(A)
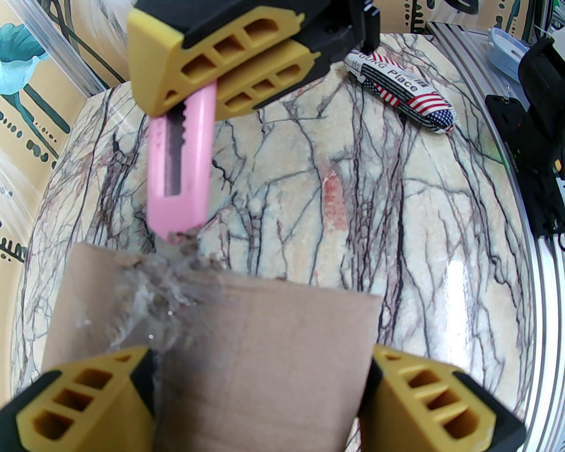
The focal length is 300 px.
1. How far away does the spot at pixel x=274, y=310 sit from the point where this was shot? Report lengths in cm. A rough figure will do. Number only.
9
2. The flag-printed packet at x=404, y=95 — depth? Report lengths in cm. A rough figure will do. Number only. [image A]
27
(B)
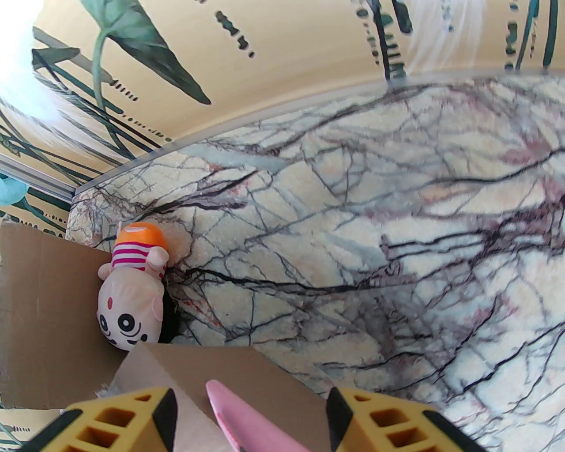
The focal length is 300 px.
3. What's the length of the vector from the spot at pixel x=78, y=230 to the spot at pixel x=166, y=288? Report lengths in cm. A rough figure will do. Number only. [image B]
34
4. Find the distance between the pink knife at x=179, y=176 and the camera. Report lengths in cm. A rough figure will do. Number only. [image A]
10
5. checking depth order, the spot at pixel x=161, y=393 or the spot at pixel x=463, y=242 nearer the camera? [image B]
spot at pixel x=161, y=393
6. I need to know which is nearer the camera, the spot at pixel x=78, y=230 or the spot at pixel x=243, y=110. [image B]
spot at pixel x=243, y=110
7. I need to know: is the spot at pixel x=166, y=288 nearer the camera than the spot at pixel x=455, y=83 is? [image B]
no
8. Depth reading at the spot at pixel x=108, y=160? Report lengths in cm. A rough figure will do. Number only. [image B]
56
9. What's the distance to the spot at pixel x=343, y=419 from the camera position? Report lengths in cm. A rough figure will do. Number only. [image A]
7
